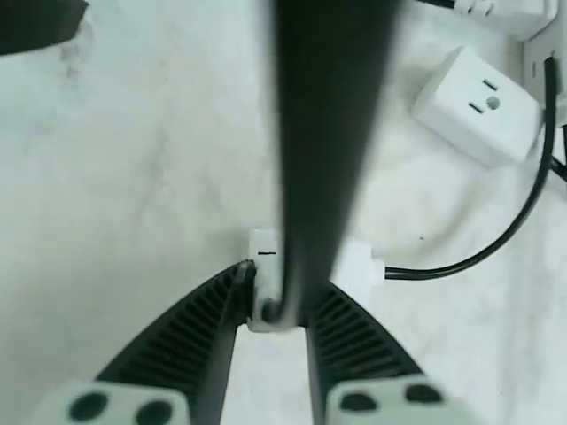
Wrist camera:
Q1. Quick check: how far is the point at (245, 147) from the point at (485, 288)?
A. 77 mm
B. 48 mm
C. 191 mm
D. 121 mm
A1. D. 121 mm

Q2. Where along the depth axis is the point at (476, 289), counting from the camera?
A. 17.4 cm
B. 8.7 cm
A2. A. 17.4 cm

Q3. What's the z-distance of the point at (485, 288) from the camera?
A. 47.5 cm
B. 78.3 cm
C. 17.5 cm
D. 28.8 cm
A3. C. 17.5 cm

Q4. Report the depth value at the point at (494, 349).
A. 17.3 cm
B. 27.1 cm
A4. A. 17.3 cm

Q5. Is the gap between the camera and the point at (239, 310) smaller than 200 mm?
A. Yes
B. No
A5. A. Yes

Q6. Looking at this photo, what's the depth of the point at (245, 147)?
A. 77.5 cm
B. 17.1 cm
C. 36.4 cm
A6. B. 17.1 cm

